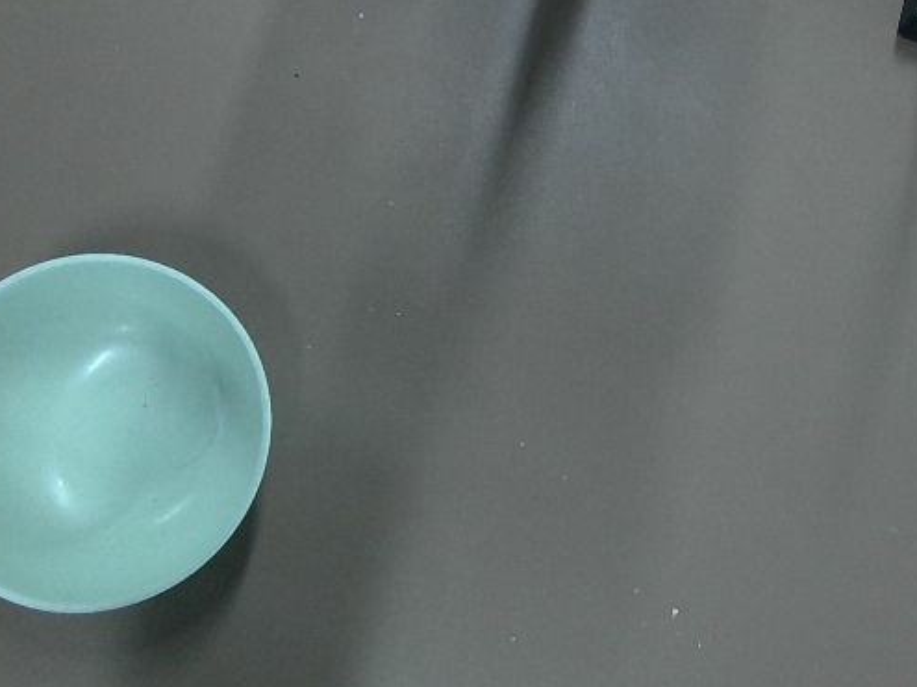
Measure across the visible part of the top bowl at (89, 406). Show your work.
True size ≈ 13.4 cm
Opposite edges: (87, 256), (87, 610)
Apparent size = 610 − 256 = 354 px
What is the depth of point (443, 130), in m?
0.415
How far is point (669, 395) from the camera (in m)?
0.402
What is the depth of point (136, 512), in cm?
36.8
